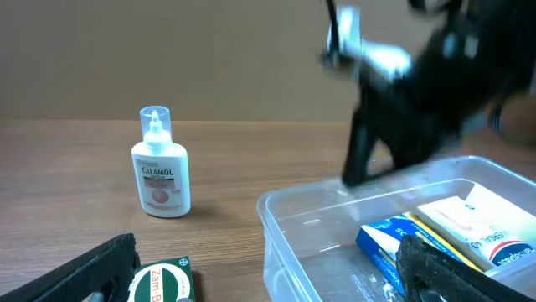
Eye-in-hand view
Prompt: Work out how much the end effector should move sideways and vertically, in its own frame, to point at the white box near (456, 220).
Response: Right 22.7 cm; down 14.4 cm

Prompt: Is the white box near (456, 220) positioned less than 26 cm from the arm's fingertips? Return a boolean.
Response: False

